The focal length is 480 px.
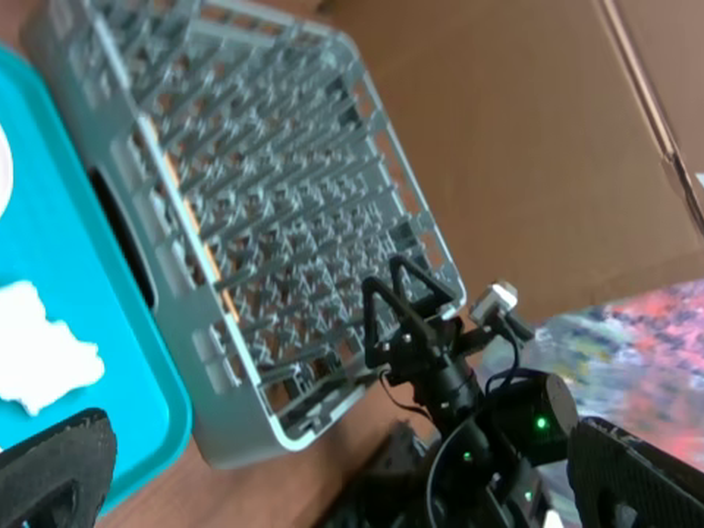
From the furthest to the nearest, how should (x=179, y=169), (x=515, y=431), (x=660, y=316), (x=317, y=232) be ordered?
(x=660, y=316) → (x=317, y=232) → (x=179, y=169) → (x=515, y=431)

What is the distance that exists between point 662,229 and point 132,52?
0.89 m

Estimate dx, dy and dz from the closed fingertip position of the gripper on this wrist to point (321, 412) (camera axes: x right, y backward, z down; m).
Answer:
(-0.027, -0.377, 0.114)

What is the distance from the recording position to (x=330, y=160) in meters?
0.69

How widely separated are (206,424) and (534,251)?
756mm

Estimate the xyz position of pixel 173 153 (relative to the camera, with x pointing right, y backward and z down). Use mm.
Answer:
(-202, -535, -125)

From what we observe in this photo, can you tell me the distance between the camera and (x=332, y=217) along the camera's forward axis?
705 mm

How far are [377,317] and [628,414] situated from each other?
78.6 cm

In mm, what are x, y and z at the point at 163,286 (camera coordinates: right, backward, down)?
(-173, -434, 21)

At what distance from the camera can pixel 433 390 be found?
0.44 meters

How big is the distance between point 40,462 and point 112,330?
0.39m

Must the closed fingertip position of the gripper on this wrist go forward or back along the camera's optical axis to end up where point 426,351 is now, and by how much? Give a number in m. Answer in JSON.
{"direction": "forward", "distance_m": 0.308}

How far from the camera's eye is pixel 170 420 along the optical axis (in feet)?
1.43

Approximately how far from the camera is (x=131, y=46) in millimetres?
519

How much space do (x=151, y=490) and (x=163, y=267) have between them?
194 millimetres

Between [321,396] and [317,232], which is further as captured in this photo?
[317,232]

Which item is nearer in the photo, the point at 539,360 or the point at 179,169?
the point at 179,169

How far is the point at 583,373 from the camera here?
38.95 inches

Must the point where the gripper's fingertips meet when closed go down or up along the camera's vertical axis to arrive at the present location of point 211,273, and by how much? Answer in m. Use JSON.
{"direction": "up", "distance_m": 0.026}

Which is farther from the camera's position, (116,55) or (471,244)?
(471,244)

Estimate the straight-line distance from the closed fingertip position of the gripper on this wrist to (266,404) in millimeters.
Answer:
329

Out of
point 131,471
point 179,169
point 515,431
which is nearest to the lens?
point 131,471

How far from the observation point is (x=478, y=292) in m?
1.04

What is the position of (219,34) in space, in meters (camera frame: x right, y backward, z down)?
(-0.169, -0.600, -0.292)

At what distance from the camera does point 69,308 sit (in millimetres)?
401

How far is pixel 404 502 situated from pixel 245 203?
0.39 m

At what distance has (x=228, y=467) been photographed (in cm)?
44.7
